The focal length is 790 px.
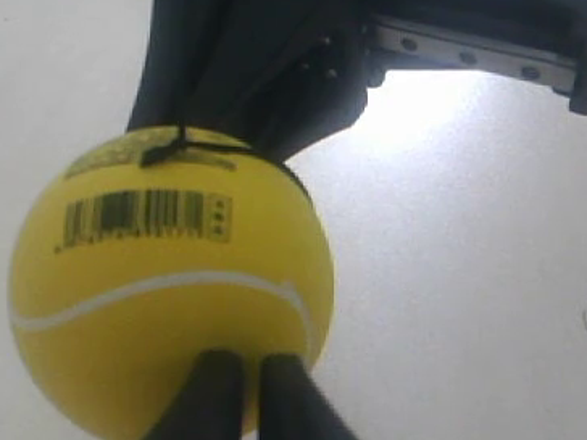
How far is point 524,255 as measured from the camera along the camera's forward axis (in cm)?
31.7

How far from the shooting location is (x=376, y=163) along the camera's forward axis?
0.354 m

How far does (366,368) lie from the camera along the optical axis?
260 mm

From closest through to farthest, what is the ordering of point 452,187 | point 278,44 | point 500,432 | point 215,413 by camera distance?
point 215,413 < point 278,44 < point 500,432 < point 452,187

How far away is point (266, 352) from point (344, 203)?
20.6 centimetres

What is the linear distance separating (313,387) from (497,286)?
0.212 metres

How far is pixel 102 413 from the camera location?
12.4cm

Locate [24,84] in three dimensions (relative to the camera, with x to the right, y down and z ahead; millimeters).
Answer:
(-125, -63, 365)

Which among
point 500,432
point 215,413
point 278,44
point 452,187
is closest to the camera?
point 215,413

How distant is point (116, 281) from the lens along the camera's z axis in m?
0.116

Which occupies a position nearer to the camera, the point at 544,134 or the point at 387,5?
the point at 387,5

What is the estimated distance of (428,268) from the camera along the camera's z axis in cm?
30.3

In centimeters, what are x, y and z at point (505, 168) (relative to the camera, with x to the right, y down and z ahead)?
(9.6, -2.3, 36.4)

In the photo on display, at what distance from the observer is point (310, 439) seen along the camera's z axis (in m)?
0.089

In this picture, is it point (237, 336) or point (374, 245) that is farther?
point (374, 245)

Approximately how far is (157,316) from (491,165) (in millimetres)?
273

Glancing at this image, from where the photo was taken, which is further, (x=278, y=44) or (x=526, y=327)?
(x=526, y=327)

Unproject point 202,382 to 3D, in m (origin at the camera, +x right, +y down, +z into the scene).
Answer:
(-0.012, 0.021, 0.102)

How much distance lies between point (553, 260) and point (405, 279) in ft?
0.210

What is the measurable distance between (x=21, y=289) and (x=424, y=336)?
180 millimetres

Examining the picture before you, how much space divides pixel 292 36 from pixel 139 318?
0.235 ft

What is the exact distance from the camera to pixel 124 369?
120 millimetres

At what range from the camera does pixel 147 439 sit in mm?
88
